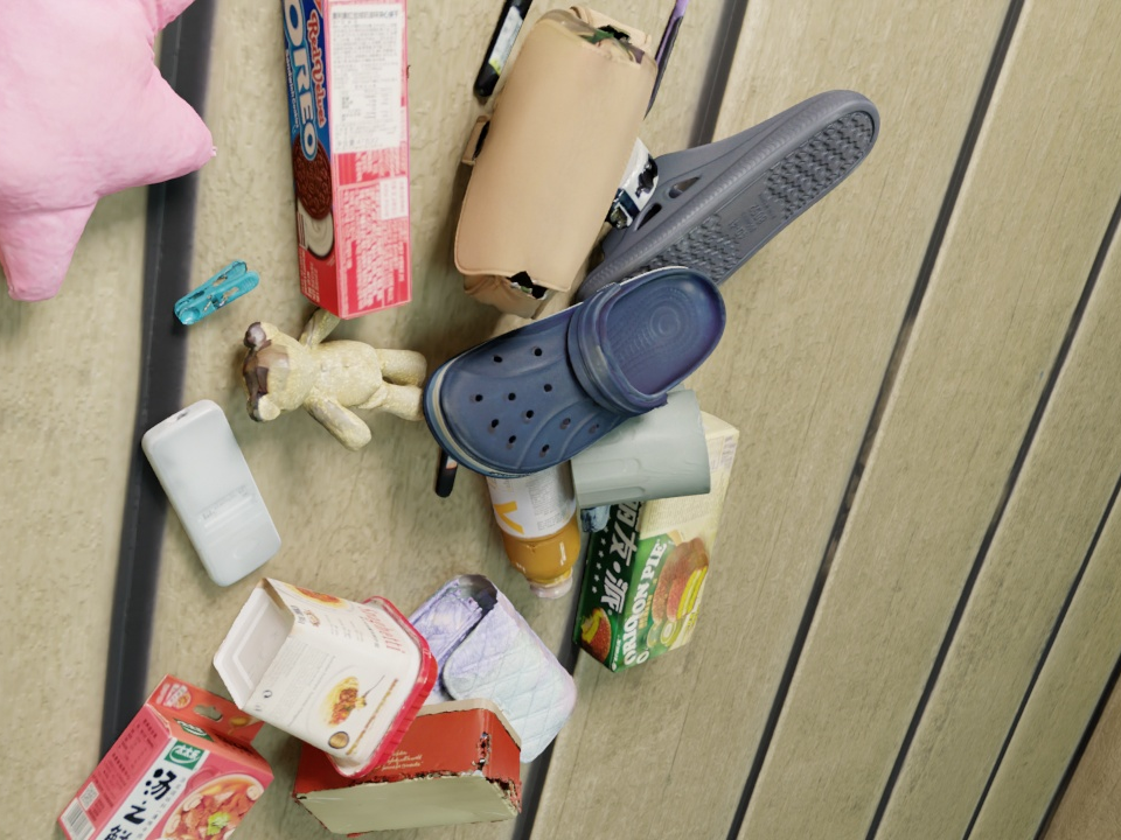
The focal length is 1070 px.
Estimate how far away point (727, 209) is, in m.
0.814
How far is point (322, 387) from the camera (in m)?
0.690
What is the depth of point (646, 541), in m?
0.979
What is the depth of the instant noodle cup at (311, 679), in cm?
78.2
